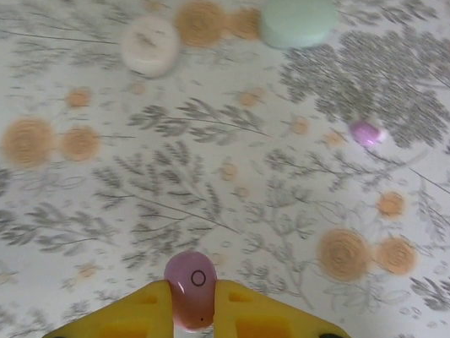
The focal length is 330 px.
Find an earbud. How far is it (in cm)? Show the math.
Position in the image: (192, 291)
Opposite edges: (184, 251), (202, 327)
Size in pixels = √((202 − 184)² + (327 − 251)²) = 78 px
Real size ≈ 2.1 cm
Distance = focal length × real size / size in pixels = 330 × 2.1 / 78 = 8.9 cm
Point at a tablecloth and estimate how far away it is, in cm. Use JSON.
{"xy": [170, 182], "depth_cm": 25.7}
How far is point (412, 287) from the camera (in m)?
0.246
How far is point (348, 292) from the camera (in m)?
0.245
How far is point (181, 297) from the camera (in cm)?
8.6
